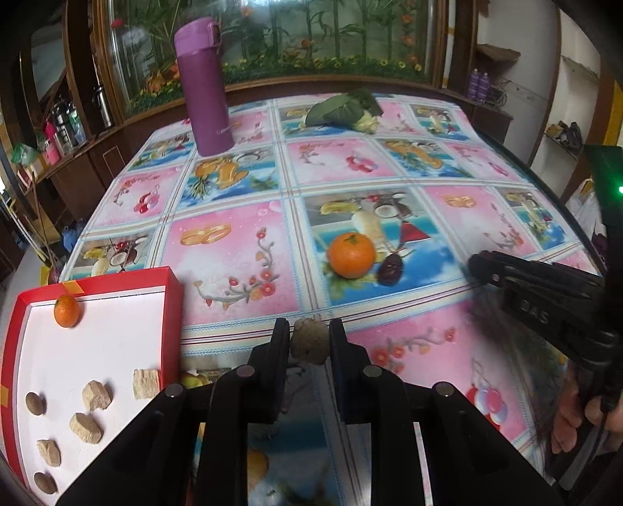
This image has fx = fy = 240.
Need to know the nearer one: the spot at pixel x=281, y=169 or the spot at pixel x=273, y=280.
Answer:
spot at pixel x=273, y=280
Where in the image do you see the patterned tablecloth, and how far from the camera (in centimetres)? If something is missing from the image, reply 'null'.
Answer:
x=233, y=249, 20.7 cm
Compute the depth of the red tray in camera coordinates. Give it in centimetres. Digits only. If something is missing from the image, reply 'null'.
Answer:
14.5
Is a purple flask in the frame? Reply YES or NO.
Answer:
YES
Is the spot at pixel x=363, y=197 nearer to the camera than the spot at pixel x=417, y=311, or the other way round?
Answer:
spot at pixel x=417, y=311
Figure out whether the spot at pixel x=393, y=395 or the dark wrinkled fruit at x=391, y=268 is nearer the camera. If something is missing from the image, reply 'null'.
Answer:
spot at pixel x=393, y=395
